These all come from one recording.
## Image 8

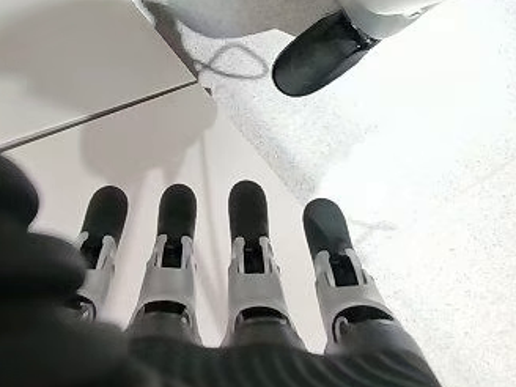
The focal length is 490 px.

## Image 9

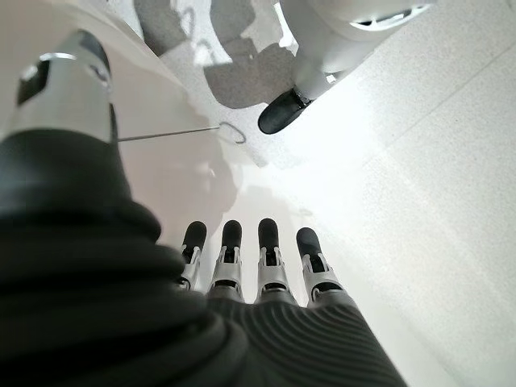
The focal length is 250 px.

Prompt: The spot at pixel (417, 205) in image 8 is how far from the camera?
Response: around 0.669m

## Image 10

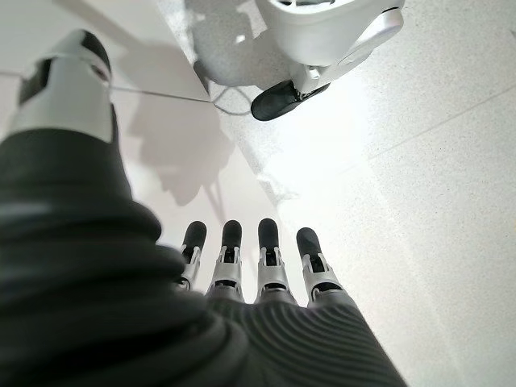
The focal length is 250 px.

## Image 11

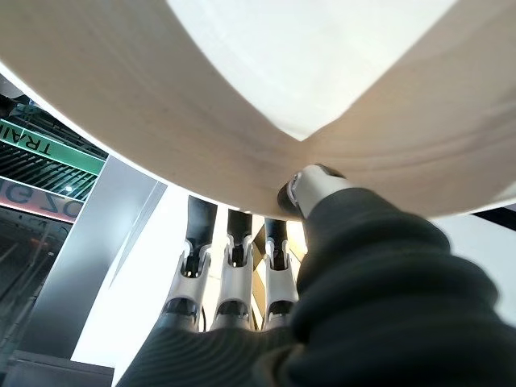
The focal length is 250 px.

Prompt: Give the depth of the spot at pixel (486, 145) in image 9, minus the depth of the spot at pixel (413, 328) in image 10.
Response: -0.095m

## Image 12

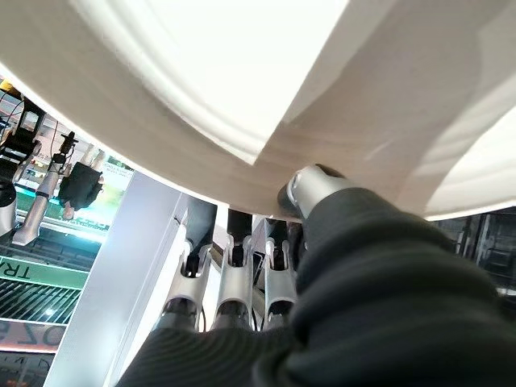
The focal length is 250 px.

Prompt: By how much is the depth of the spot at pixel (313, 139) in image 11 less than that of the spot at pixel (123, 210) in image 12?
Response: 1.634m

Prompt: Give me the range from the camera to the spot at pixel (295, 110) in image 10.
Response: around 0.635m

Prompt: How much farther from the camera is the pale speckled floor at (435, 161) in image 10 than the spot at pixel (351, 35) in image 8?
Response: 0.092m

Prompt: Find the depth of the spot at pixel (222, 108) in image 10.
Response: around 0.633m

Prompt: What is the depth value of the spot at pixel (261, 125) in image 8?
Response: around 0.644m

